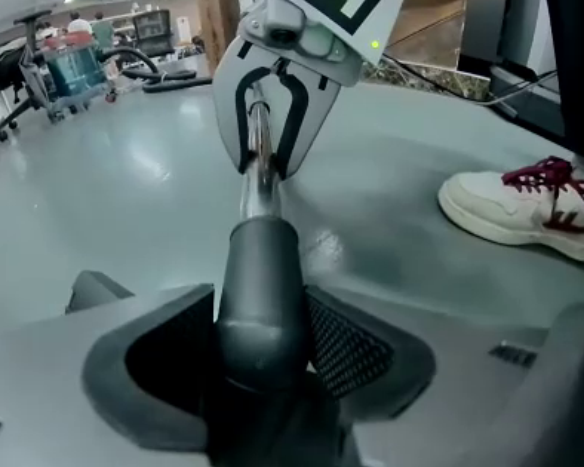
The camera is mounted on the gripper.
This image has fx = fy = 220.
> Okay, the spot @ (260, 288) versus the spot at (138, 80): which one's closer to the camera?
the spot @ (260, 288)
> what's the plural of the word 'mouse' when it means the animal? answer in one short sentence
the plural of mouse is mice.
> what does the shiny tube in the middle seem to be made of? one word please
metal
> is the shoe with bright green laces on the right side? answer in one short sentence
there's a shoe on the right, but its laces are dark red or maroon, not green.
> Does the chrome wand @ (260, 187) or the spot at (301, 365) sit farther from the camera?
the chrome wand @ (260, 187)
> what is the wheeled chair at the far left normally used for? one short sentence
it's normally used for sitting, like at a desk.
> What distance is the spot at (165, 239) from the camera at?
0.26 m
